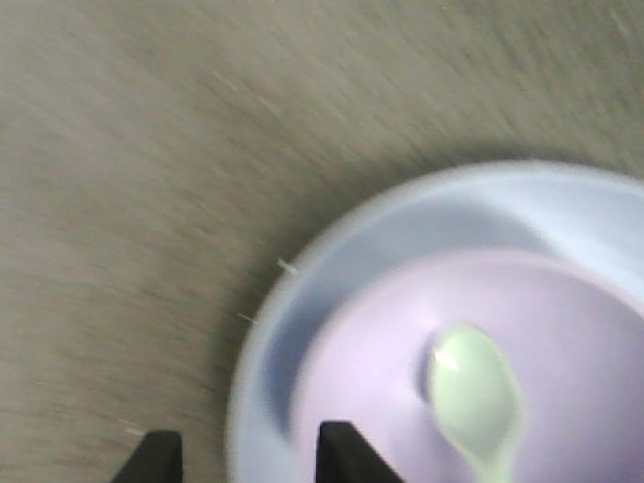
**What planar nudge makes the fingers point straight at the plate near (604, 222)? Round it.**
14 centimeters right, 0 centimeters up

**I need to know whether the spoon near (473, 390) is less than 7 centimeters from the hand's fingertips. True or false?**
False

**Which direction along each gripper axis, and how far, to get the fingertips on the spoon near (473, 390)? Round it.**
9 centimeters right, 6 centimeters down, 14 centimeters forward

